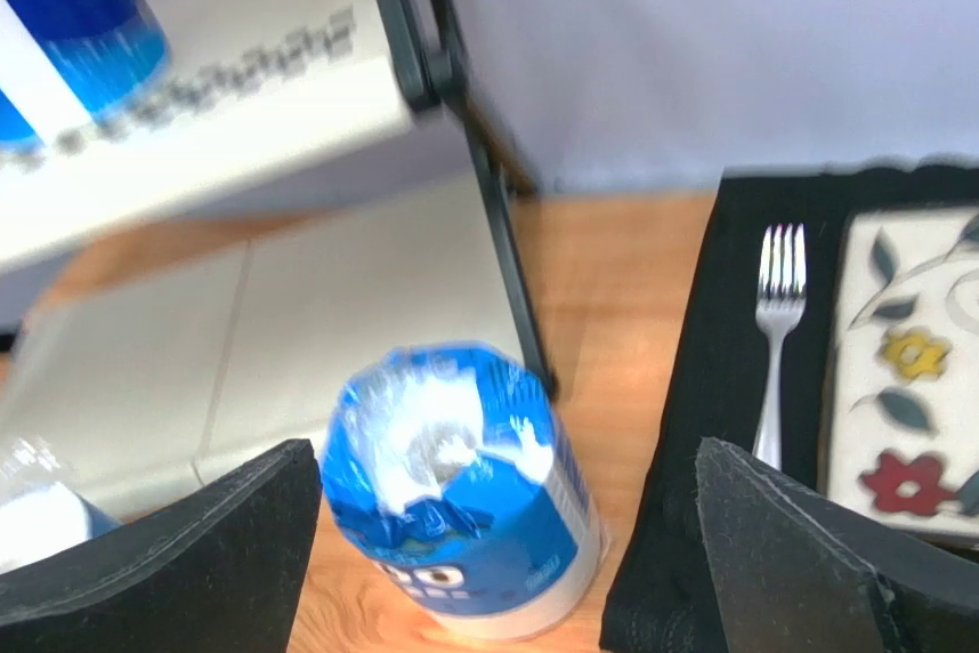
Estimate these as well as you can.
**To decrease the gap between the blue-wrapped roll at (464,482) and the fork at (776,312) by moving only the blue-wrapped roll at (464,482), do I sweep it right or left in the image?**
Right

**After rotating the image a quarter turn to the right, would the fork at (776,312) sit below or above the blue-wrapped roll at (464,482)?**
Below

**Which of the blue-wrapped roll at (464,482) or the fork at (776,312) would a wiper moving downward from the image's top border reach sooner?**
The fork

**In a y-up frame laid over the photo, is the y component of the offset vector from the blue-wrapped roll at (464,482) toward the fork at (776,312) positive or negative?**
Positive

